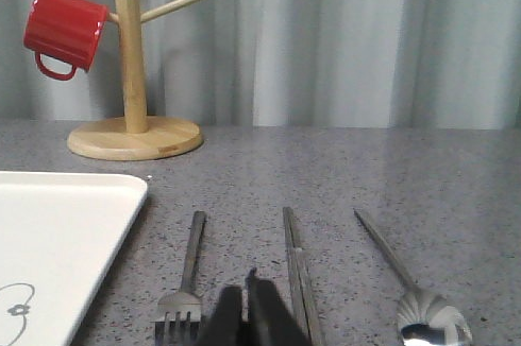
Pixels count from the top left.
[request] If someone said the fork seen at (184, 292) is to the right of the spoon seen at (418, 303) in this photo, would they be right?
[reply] no
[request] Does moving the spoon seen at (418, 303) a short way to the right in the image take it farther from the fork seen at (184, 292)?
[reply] yes
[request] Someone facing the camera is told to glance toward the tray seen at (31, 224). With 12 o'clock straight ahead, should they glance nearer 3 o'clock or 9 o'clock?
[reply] 3 o'clock
